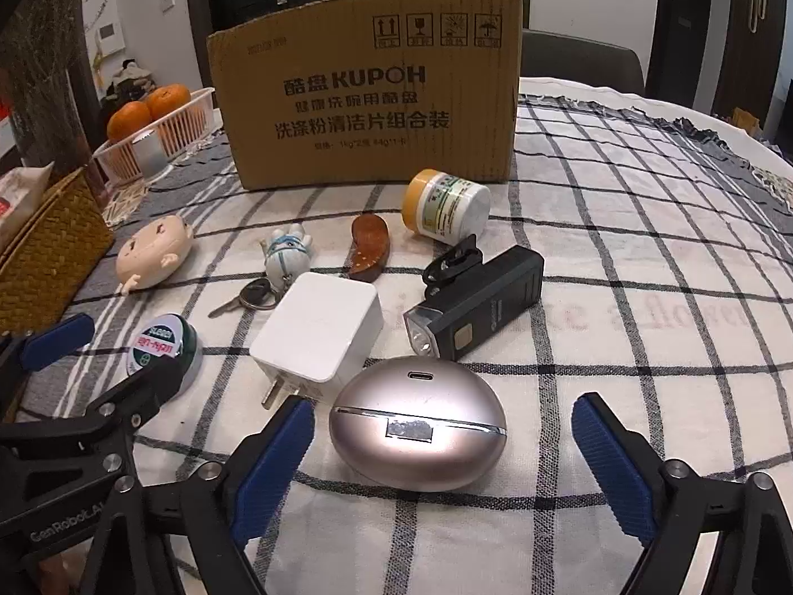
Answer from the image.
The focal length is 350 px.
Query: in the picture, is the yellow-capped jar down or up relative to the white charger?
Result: Up.
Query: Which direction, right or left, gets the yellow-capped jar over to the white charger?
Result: Left.
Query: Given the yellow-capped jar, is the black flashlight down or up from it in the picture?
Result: Down.
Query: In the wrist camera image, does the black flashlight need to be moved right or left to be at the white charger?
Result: Left.
